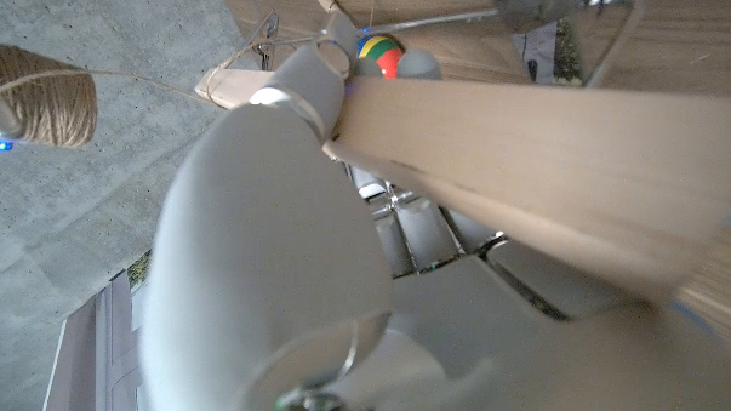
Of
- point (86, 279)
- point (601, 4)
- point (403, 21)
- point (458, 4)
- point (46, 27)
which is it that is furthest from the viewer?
point (86, 279)

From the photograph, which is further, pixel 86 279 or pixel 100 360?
pixel 86 279

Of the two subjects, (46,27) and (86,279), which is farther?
(86,279)

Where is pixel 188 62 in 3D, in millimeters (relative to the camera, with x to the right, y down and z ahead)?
(-500, -370, 736)

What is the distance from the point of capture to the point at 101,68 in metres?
0.628

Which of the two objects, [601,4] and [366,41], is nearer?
[601,4]

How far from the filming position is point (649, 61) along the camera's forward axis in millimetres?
205

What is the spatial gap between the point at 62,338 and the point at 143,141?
20.99 inches

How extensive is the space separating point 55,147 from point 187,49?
15.53 inches

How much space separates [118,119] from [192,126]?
173 mm

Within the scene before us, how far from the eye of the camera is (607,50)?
0.217m

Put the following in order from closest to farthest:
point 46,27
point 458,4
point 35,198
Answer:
point 458,4 → point 46,27 → point 35,198

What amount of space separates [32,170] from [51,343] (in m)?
0.540

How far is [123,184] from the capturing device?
75.0cm

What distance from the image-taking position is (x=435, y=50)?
329 mm

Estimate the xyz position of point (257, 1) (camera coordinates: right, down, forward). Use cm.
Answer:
(-24.2, -41.7, 59.4)

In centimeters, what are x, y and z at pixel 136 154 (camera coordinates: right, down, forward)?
(-66.2, -13.5, 74.3)

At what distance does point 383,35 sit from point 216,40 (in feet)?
2.079

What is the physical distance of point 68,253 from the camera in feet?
2.395

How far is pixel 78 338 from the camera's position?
65.9 cm

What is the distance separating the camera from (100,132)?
2.204ft

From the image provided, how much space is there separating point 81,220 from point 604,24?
111.5cm

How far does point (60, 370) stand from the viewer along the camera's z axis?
60.8cm
